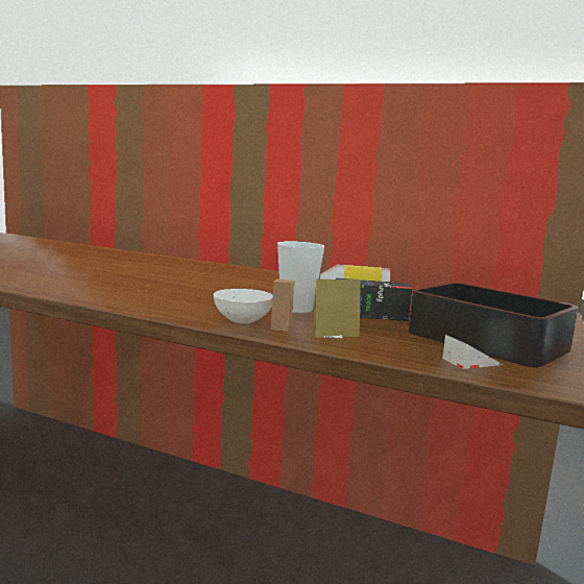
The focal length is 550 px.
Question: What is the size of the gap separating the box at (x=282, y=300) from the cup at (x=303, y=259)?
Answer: 9.4 centimetres

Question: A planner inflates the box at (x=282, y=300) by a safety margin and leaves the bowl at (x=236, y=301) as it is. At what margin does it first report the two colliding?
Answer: 0.8 centimetres

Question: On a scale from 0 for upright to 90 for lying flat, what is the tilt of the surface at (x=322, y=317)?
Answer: 11 deg

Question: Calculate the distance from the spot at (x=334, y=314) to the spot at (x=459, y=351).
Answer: 18.9 centimetres

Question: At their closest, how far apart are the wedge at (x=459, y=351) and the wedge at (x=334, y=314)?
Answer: 13.2 centimetres

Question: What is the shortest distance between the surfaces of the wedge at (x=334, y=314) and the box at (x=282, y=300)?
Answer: 3.6 centimetres

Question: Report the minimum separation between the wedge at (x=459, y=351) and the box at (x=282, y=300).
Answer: 22.7 centimetres

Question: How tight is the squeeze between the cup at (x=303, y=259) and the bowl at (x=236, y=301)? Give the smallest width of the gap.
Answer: 5.5 centimetres

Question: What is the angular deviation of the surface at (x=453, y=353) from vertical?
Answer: 0 deg

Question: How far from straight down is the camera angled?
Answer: 78 deg

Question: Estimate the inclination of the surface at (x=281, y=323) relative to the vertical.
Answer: 0 deg

